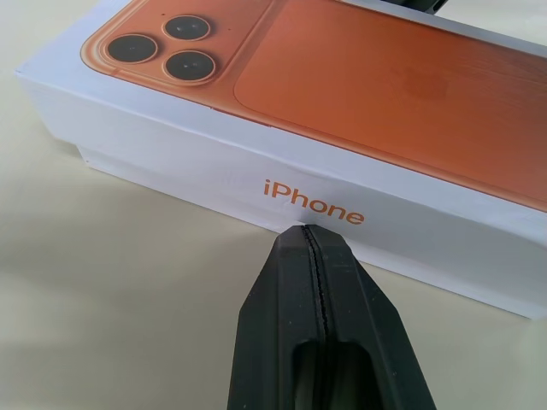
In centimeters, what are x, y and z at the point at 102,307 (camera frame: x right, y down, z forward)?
(-4.8, 2.9, 9.5)

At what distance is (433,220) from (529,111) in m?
0.053

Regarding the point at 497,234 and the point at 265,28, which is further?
the point at 265,28

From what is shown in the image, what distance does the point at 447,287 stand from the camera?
10.4 cm

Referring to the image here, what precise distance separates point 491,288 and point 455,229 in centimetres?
3.2

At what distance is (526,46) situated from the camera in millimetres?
117

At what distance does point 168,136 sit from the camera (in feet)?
0.276

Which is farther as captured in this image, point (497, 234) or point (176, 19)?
point (176, 19)

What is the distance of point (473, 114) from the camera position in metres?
0.093

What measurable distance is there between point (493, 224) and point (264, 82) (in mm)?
67

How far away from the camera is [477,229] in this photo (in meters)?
0.077

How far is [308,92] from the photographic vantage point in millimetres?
92

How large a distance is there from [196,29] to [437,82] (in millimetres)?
75

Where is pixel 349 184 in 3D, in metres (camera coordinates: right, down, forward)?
(0.017, -0.005, 0.077)

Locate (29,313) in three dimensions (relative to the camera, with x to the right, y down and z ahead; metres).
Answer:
(-0.068, 0.030, 0.093)

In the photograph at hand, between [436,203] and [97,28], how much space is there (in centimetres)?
10.7

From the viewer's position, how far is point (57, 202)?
0.112m

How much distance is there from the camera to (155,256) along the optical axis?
0.344 ft

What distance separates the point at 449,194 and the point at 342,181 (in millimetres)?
25

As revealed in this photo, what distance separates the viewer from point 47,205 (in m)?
0.111
